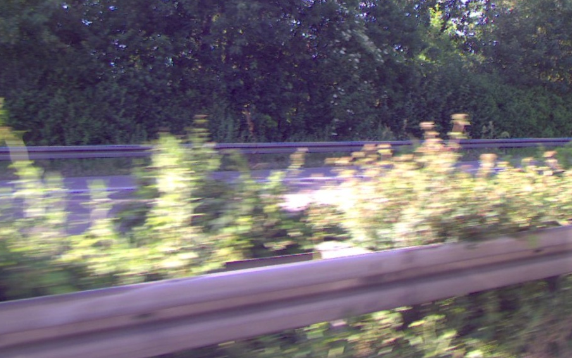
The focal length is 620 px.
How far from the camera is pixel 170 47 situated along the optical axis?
19.9 m

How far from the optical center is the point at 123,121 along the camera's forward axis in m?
19.3

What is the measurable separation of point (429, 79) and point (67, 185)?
701 inches

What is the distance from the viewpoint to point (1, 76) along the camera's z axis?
17.4 m

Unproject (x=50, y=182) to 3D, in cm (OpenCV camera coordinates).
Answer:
(-519, 9, 1350)

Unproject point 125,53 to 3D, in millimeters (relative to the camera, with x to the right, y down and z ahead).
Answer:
(-5241, -3899, 19698)

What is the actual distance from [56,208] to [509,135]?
20594mm

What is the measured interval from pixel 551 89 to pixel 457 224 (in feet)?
101

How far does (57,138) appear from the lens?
1797 cm

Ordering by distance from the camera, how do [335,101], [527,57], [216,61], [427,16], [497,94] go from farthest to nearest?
[427,16] > [527,57] > [497,94] > [335,101] > [216,61]

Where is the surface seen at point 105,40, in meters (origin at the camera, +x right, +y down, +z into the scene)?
(-5.94, -4.36, 19.86)

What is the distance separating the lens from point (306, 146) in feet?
70.9

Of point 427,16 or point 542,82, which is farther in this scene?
point 427,16

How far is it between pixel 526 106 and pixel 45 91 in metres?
22.0

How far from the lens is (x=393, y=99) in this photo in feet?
82.1

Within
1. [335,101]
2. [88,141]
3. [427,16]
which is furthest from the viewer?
[427,16]

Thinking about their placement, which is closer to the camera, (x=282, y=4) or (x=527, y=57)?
(x=282, y=4)

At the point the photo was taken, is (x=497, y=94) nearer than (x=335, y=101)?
No

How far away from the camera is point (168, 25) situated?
20.7 meters

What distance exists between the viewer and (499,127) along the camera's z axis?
1024 inches

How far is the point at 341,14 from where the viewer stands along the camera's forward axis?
24255 mm

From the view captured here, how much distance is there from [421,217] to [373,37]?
22.0 meters

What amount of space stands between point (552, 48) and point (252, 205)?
30.9 m
